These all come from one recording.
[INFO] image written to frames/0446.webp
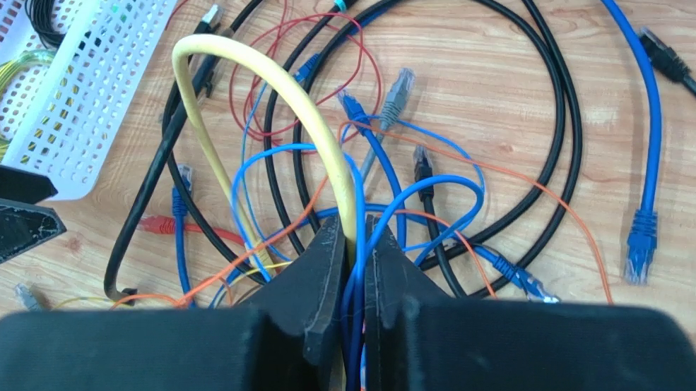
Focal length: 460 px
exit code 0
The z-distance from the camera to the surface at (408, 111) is 34.3 centimeters.
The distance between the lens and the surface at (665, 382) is 3.1 centimeters.
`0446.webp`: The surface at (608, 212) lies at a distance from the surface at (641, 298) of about 5.4 centimeters.
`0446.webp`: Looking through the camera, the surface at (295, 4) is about 40.2 centimeters away.
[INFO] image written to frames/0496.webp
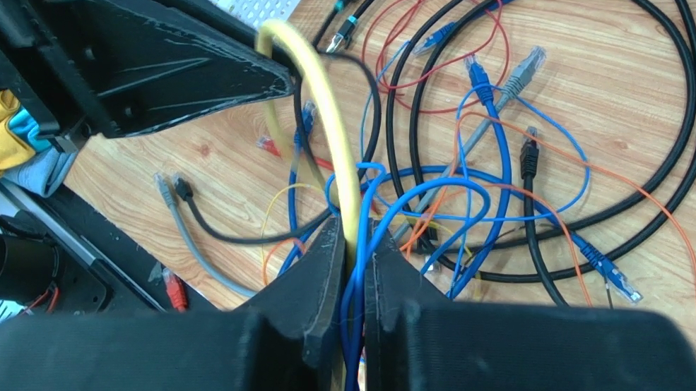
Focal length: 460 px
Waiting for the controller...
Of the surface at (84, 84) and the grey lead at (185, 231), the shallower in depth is the surface at (84, 84).
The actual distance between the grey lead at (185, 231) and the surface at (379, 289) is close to 38.2 centimeters.
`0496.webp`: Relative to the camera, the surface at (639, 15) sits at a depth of 33.6 centimeters.
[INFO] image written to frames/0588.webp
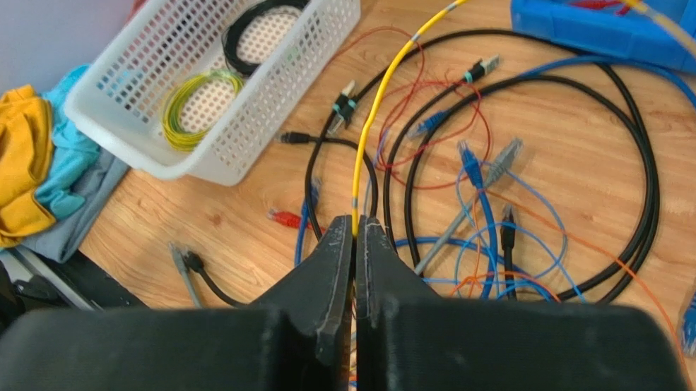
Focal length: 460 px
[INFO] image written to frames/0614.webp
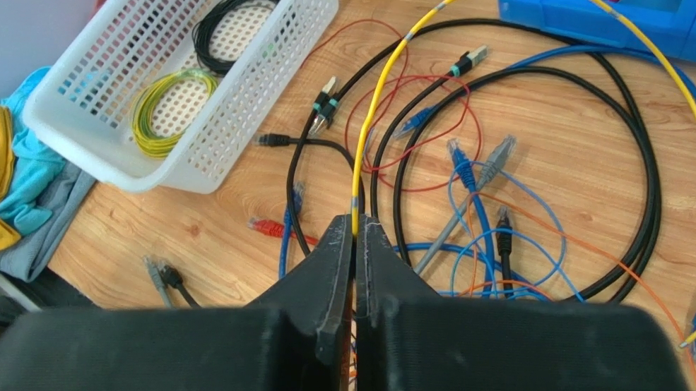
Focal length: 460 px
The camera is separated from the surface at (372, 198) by 41.6 centimeters.
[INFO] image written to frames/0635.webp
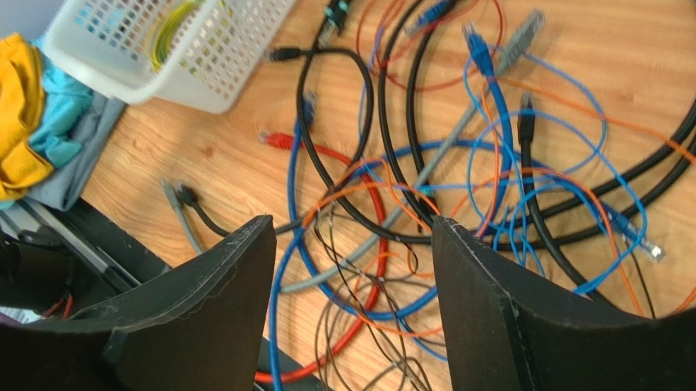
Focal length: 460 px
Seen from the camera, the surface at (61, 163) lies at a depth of 55.2 centimeters.
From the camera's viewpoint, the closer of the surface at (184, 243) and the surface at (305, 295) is the surface at (305, 295).
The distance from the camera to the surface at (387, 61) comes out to 37.4 centimeters.
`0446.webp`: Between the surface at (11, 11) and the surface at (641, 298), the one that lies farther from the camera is the surface at (11, 11).
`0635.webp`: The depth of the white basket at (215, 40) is 39.7 centimeters.
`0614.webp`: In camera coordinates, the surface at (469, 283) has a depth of 36.2 centimeters.
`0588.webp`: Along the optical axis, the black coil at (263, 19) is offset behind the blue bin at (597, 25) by 25.5 centimeters.
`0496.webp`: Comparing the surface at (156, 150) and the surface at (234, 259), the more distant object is the surface at (156, 150).
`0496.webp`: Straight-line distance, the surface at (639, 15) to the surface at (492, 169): 16.2 centimeters.
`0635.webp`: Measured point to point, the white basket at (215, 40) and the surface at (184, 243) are 19.4 centimeters apart.
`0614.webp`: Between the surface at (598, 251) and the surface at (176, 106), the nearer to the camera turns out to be the surface at (598, 251).
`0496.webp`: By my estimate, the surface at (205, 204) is 44.7 centimeters from the camera.
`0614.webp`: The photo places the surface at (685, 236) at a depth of 32.1 centimeters.
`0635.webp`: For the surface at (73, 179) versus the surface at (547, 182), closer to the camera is the surface at (547, 182).
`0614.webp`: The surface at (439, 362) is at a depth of 3.2 centimeters.
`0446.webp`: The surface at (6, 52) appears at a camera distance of 48.9 centimeters.
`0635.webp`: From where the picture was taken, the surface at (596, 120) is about 29.6 centimeters away.
